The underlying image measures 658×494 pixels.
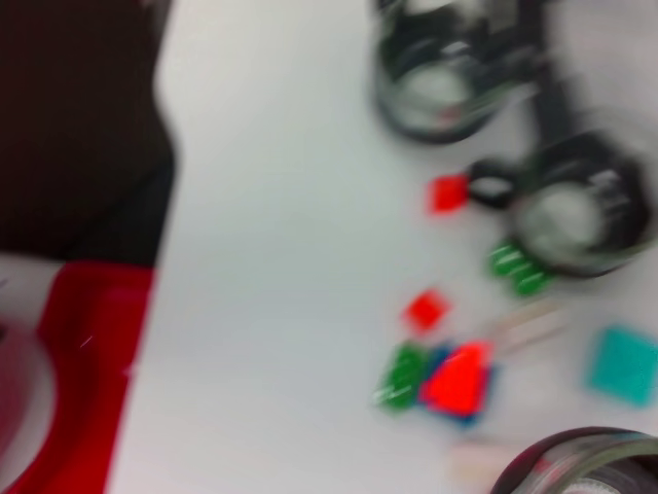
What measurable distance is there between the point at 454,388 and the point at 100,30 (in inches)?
26.90

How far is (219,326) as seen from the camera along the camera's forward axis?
0.316 metres

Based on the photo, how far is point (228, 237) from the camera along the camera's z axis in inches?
12.98

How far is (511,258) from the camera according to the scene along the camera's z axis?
1.027 feet

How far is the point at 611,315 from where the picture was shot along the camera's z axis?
0.319 meters

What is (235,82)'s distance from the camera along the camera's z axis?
35.6cm

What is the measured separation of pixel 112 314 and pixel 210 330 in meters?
0.533

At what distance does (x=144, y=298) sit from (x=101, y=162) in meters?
0.278

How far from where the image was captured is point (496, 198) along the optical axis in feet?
1.057

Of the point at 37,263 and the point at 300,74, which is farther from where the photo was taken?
the point at 37,263

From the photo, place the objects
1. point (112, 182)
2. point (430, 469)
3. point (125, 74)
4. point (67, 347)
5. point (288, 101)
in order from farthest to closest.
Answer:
point (112, 182), point (125, 74), point (67, 347), point (288, 101), point (430, 469)

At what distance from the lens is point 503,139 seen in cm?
34.5

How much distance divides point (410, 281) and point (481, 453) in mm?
89

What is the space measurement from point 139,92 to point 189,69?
0.606m

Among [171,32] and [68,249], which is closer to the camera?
[171,32]

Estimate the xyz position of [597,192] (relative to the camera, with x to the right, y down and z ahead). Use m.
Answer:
(0.138, -0.030, 0.330)

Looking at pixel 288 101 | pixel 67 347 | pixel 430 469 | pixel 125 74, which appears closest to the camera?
pixel 430 469

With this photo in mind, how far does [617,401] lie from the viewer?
30.6 cm

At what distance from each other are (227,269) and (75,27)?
559 millimetres

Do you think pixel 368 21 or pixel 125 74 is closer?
pixel 368 21

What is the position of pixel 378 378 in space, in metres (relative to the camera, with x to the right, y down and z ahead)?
(0.022, 0.063, 0.309)

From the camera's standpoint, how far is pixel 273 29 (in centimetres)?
36.6

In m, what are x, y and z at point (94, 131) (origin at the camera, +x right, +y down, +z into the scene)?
(-0.346, -0.172, 0.902)
